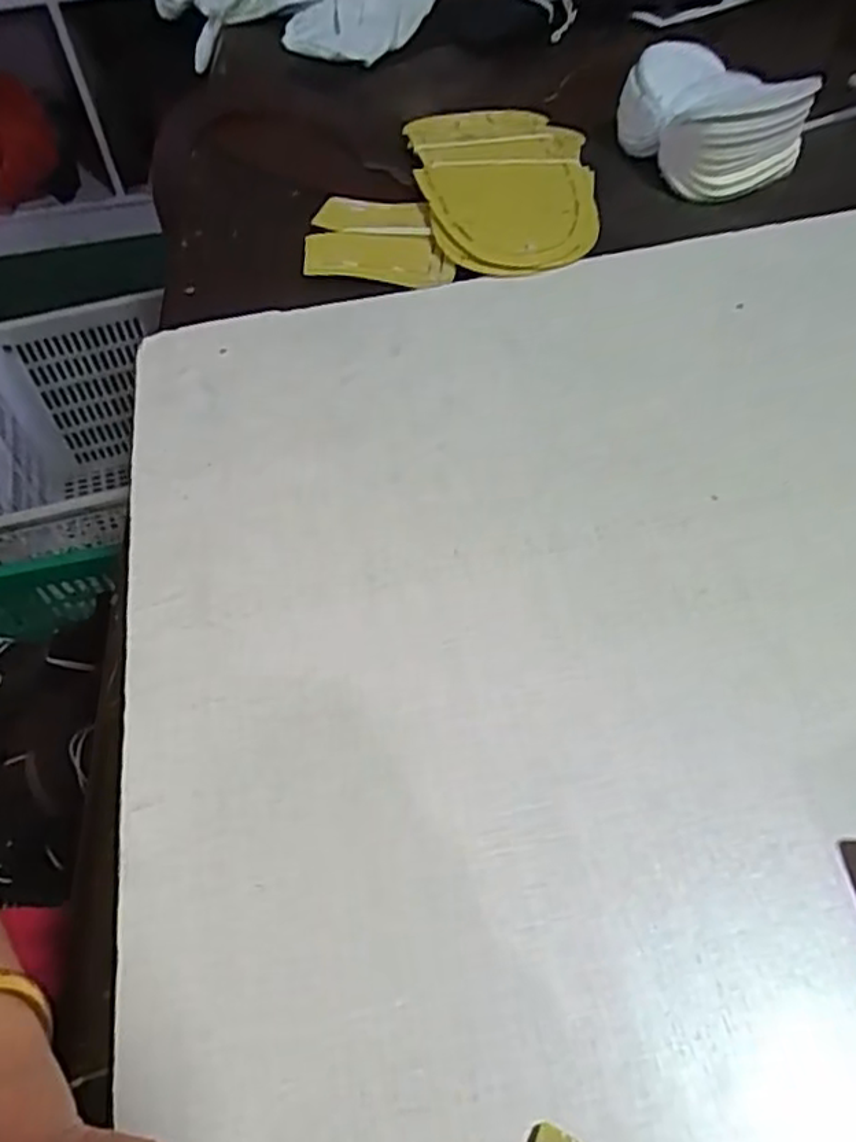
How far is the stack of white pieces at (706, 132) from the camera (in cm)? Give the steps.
Endpoints: (618, 99), (801, 148)
Real size ≈ 11.6 cm
Size in pixels = √((801 − 618)² + (148 − 99)²) = 189 px
Focal length ≈ 790 px
Depth = focal length × real size ÷ size in pixels = 790 × 11.6 ÷ 189 = 48.5 cm
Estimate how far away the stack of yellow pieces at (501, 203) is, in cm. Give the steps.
Endpoints: (414, 177), (595, 177)
Real size ≈ 10.8 cm
Size in pixels = 595 − 414 = 181 px
Depth = focal length × real size ÷ size in pixels = 790 × 10.8 ÷ 181 = 47.1 cm
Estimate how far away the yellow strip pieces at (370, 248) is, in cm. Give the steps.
Endpoints: (303, 256), (455, 266)
Real size ≈ 8.5 cm
Size in pixels = √((455 − 303)² + (266 − 256)²) = 152 px
Depth = focal length × real size ÷ size in pixels = 790 × 8.5 ÷ 152 = 44.2 cm
